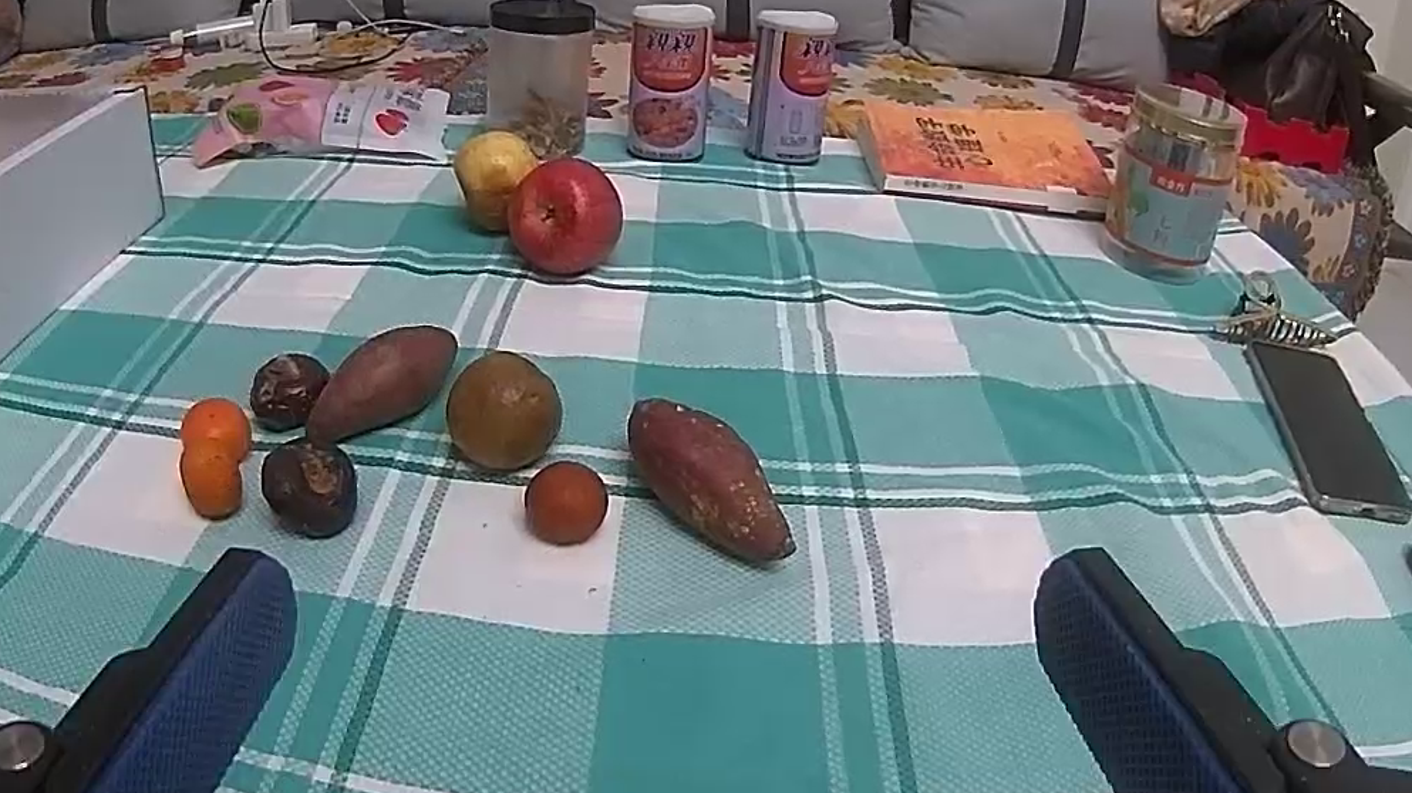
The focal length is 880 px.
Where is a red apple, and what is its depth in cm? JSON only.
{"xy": [563, 219], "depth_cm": 50.0}
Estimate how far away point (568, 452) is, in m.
0.381
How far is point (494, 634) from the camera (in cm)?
29.0
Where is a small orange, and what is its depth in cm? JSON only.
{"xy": [208, 469], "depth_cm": 32.1}
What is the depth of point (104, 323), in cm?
44.5
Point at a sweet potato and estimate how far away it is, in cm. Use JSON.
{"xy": [698, 469], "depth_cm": 33.1}
